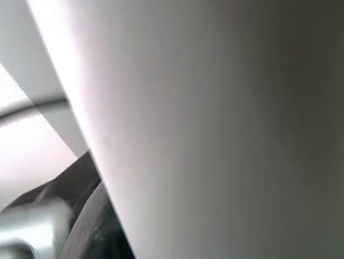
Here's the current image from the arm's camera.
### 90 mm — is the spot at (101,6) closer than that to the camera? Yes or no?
yes

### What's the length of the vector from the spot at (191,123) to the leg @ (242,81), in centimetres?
Best guess: 0.9 cm.

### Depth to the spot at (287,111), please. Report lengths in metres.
I'd estimate 0.043 m.

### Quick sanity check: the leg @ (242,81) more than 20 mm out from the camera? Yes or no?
yes

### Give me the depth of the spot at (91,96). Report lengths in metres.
Approximately 0.051 m.

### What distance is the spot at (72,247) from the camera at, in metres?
Roughly 0.067 m from the viewpoint.

